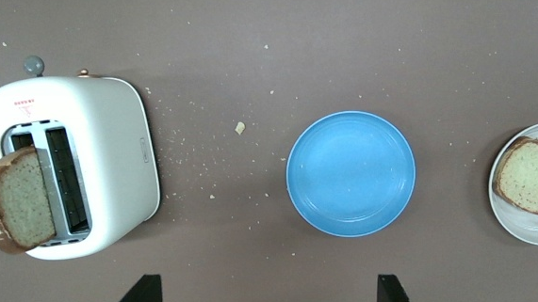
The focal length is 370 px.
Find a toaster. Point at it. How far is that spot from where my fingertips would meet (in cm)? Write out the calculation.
Where the fingertips would meet: pixel (271, 282), depth ≈ 16.4 cm
Toaster: pixel (85, 123), depth ≈ 42.2 cm
Forward = object depth − fingertip depth = 42.2 − 16.4 = 25.8 cm
Right of the fingertips ≈ -23.3 cm
Down from the fingertips ≈ -8.6 cm
Straight-line distance = √(forward² + right² + down²) = √(25.8² + (-23.3)² + (-8.6)²) = 35.8 cm
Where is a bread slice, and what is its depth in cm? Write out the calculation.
Location: (22, 224)
Edges: (4, 156), (26, 249)
Size in pixels = √((26 − 4)² + (249 − 156)²) = 96 px
Actual size ≈ 10.4 cm
Depth = focal length × actual size ÷ size in pixels = 370 × 10.4 ÷ 96 = 40.1 cm
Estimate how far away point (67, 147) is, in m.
0.457
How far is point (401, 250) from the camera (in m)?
0.602
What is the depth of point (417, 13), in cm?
55.0
